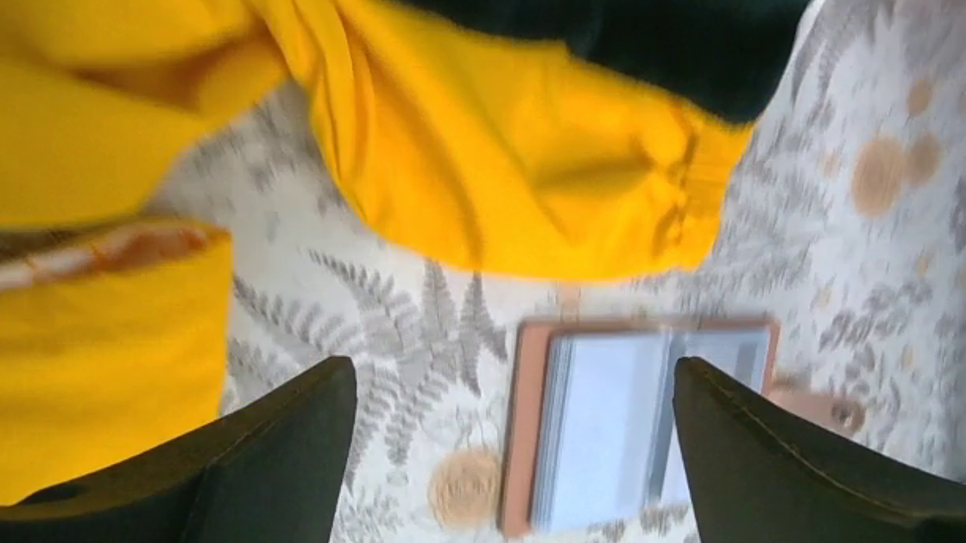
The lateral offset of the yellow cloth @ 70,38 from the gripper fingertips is 114 mm left.
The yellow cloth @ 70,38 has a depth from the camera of 170 mm.
